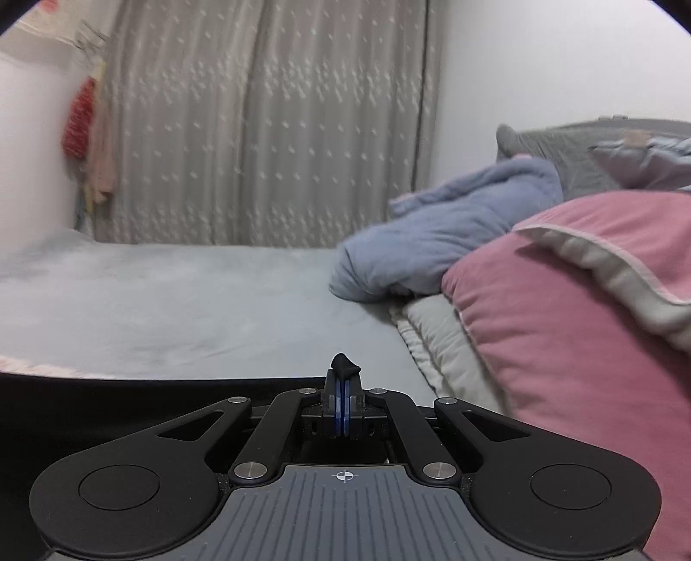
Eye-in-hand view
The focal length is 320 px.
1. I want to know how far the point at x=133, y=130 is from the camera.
about 151.9 centimeters
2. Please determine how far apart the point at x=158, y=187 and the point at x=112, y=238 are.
about 52.4 centimeters
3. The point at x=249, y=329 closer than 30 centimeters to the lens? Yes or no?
no
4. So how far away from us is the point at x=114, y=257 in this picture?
about 76.9 centimeters
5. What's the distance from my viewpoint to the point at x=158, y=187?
about 172.7 centimeters
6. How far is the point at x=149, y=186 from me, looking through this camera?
about 171.0 centimeters
